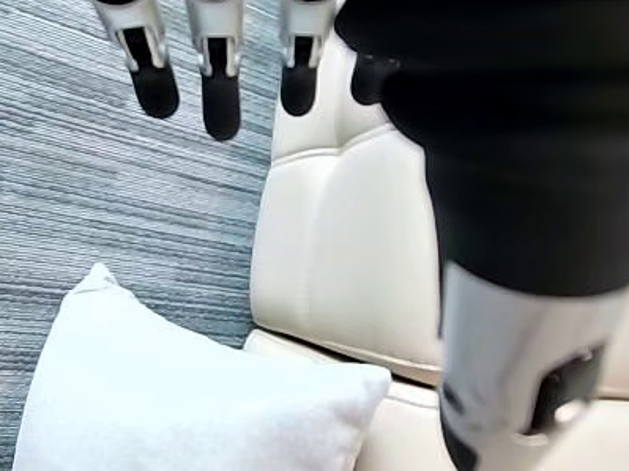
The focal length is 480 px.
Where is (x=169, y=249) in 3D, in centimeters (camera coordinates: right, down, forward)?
(-19.0, 1.7, 60.6)

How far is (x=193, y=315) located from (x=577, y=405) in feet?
1.92

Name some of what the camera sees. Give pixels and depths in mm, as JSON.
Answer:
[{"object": "white cushion", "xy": [182, 446], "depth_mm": 313}]

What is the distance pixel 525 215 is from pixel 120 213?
57.4 centimetres

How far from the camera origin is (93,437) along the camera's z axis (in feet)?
1.18

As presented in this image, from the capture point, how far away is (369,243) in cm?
40.7

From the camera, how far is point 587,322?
71 millimetres

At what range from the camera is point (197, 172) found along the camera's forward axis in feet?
2.06

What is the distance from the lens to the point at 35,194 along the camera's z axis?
51.9 centimetres

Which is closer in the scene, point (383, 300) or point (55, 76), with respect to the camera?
point (383, 300)

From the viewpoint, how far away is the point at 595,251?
64 millimetres

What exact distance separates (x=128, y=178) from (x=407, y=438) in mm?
430

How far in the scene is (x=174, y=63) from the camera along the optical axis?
60.9 centimetres

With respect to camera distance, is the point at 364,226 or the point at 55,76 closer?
the point at 364,226

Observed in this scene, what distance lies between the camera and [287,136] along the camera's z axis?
579 millimetres

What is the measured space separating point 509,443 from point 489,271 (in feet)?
0.12

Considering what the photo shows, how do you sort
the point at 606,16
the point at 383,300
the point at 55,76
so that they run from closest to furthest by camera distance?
the point at 606,16 < the point at 383,300 < the point at 55,76

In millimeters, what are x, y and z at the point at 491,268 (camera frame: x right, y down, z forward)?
(25, 4, 71)
